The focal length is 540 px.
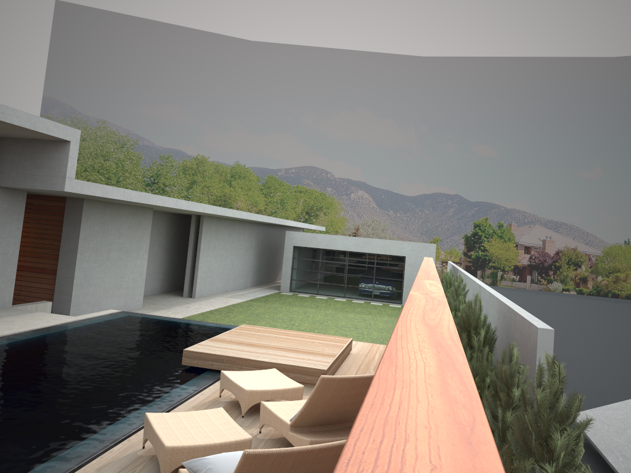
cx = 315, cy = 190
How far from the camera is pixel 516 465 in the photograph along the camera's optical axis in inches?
131

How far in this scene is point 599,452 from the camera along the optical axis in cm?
818

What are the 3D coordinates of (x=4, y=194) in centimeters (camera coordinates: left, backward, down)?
(596, -1042, 8)

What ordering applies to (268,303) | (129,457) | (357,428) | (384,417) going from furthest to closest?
(268,303) → (129,457) → (384,417) → (357,428)

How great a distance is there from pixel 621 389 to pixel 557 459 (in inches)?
491

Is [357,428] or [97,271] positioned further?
[97,271]

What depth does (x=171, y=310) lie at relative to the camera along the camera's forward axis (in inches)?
638

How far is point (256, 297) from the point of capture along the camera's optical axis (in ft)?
70.4

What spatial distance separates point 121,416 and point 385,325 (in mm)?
12651

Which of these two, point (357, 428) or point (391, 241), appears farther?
point (391, 241)

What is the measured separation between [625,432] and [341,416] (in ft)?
20.0

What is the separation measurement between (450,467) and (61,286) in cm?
1379

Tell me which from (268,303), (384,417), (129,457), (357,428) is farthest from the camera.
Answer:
(268,303)

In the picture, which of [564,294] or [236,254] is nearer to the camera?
[236,254]

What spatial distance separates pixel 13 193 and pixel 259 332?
567 centimetres

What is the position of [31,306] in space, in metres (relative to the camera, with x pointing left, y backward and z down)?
(5.92, -11.36, 2.41)

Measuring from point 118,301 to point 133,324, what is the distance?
15.3 ft

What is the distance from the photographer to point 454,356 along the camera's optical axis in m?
1.01

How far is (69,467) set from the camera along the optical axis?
4.21 m

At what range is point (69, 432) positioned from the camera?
4888 mm

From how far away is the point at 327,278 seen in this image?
81.0 ft

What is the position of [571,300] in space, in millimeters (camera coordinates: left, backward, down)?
(-19580, -41644, 8420)

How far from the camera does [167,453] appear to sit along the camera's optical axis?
4.05 meters
